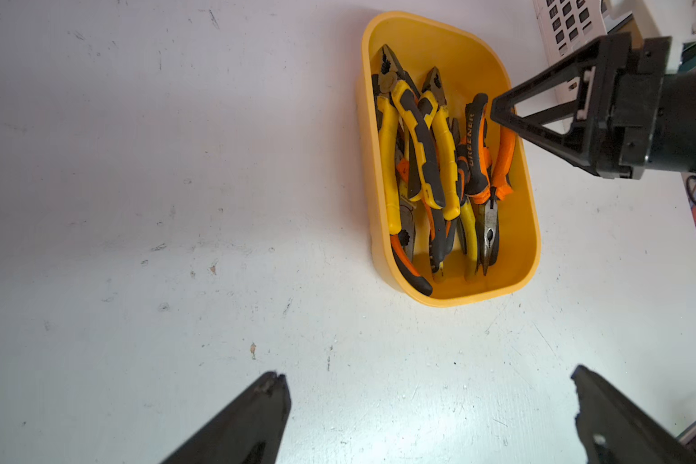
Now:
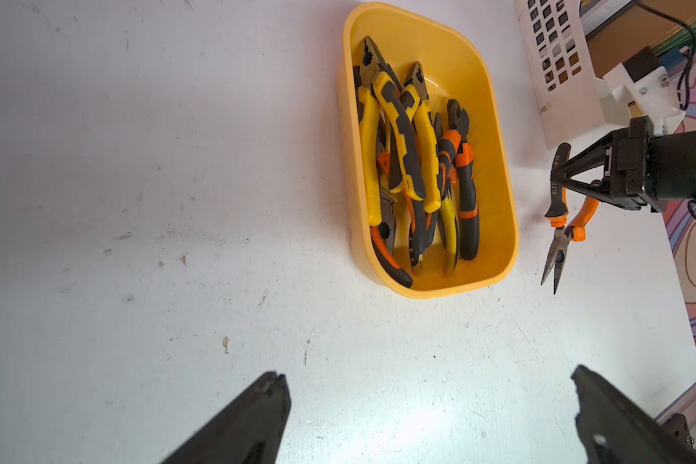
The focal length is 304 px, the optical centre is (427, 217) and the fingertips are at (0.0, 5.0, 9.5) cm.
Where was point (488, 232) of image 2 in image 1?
[509, 237]
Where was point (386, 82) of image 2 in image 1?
[404, 91]
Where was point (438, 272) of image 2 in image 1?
[459, 278]
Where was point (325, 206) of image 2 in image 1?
[346, 214]
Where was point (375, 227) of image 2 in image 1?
[395, 236]
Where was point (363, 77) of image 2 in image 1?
[382, 86]
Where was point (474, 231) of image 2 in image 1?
[494, 237]
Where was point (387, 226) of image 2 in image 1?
[407, 233]
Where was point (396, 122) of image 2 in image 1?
[415, 131]
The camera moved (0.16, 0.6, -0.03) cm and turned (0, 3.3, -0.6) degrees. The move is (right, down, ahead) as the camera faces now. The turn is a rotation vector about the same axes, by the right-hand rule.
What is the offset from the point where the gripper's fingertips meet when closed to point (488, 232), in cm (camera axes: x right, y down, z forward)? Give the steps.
Same point in image 1: (509, 237)
Lens distortion: small
Corrected for the turn = (509, 237) rotated by (0, -3.3, 0.6) degrees = (490, 237)
Parallax in y = 237 - 232 = 5 px, too small to triangulate
Estimated depth: about 32.2 cm
Right of the camera: about 6.5 cm
Down from the camera: about 1.4 cm
From the fingertips = (right, down, depth) - fingertips = (6.5, 1.4, 32.2) - (0.0, 5.0, 9.5) = (6.5, -3.6, 22.7) cm
Is that point where the fingertips would close? no
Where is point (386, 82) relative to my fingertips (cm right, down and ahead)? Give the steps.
Same point in image 1: (404, 91)
Lens distortion: small
Corrected for the turn = (404, 91) rotated by (0, -3.3, 0.6) degrees = (388, 90)
Parallax in y = 90 - 82 = 8 px, too small to triangulate
Estimated depth: about 26.0 cm
Right of the camera: about -3.5 cm
Down from the camera: about -10.8 cm
From the fingertips = (right, down, depth) - fingertips = (-3.5, -10.8, 26.0) - (0.0, 5.0, 9.5) = (-3.5, -15.8, 16.5) cm
Is that point where the fingertips would close? no
